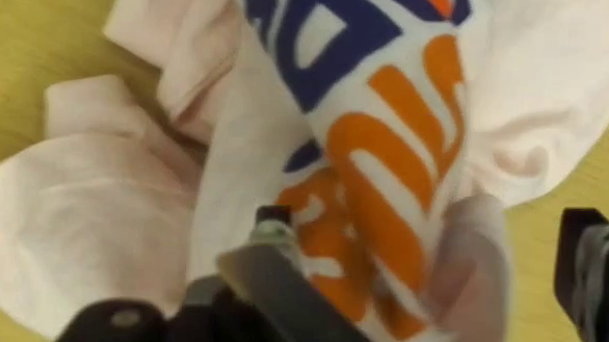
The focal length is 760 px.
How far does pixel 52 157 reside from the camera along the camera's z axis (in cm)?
25.3

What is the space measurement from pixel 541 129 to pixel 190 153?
14.9cm

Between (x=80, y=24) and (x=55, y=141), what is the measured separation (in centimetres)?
4.4

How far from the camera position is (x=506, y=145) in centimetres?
32.2

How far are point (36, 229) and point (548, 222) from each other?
0.212 meters

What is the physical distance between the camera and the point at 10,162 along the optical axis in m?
0.251

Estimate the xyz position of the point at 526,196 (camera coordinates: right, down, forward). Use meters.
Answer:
(0.094, 0.011, 0.328)

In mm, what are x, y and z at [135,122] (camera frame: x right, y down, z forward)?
(-61, -18, 272)

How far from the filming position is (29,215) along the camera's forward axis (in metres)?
0.250

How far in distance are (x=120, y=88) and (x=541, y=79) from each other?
0.172 metres

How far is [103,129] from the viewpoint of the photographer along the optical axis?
26.8cm

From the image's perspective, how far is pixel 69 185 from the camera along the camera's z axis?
25.2 centimetres

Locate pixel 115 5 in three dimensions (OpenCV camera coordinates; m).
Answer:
(-0.066, -0.058, 0.265)

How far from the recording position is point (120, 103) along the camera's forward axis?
270 mm

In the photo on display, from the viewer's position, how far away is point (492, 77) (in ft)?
1.025

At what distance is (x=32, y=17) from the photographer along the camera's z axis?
262mm
